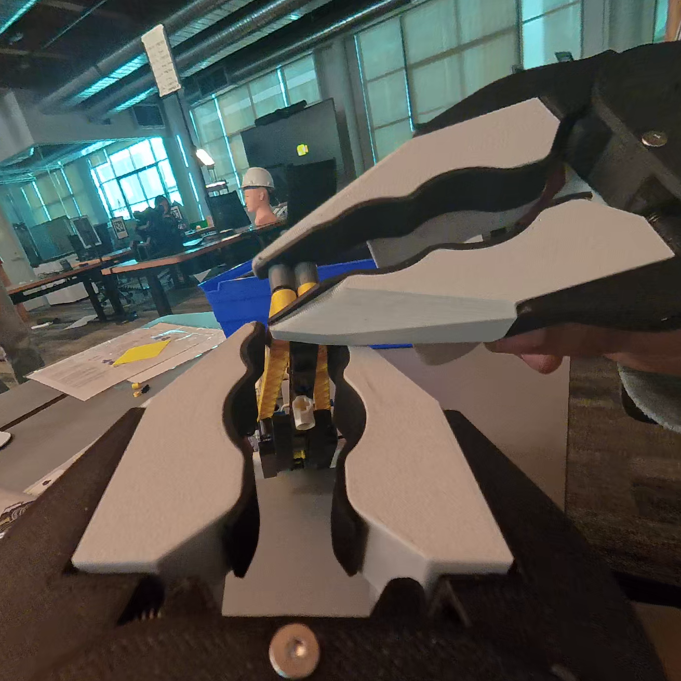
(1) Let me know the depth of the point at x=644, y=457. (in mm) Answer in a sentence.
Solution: Relative to the camera, the point at x=644, y=457 sits at a depth of 1216 millimeters.
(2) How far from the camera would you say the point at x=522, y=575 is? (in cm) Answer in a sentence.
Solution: In camera coordinates, the point at x=522, y=575 has a depth of 6.3 centimeters.
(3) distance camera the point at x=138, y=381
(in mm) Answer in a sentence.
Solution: The estimated depth of the point at x=138, y=381 from the camera is 520 millimeters.
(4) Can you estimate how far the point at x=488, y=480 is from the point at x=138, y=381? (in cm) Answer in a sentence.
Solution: The real-world distance between the point at x=138, y=381 and the point at x=488, y=480 is approximately 53.0 centimeters.
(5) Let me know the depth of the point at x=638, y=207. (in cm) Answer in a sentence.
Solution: In this image, the depth of the point at x=638, y=207 is roughly 12.5 centimeters.
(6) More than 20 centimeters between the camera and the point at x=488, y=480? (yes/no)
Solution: No
